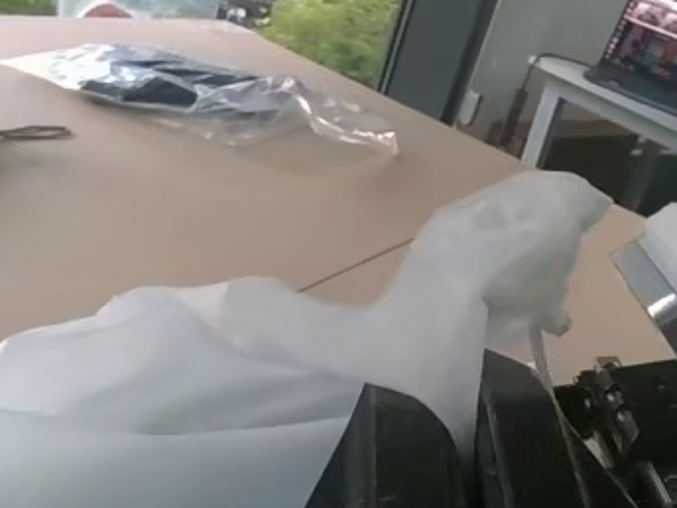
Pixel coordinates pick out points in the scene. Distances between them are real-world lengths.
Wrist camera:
1. Distance between the point at (595,438) and the point at (500,225) please
13.7 cm
2. How much larger is the depth of the point at (664,260) than that of the point at (146,422)?
9.6 cm
3. Which one is closer up, the point at (500,225) or the point at (215,34)?
the point at (500,225)
4. Depth check: which is nearer the camera, the point at (231,347) or the point at (595,438)?
the point at (231,347)
5. What distance is the point at (447,296) from the camera at?
10.0 cm
6. How far does the point at (215,34) sit from the point at (664,260)?
68.5 cm
7. Estimate the true distance between the point at (447,296) and the point at (146,422).
4.4 cm
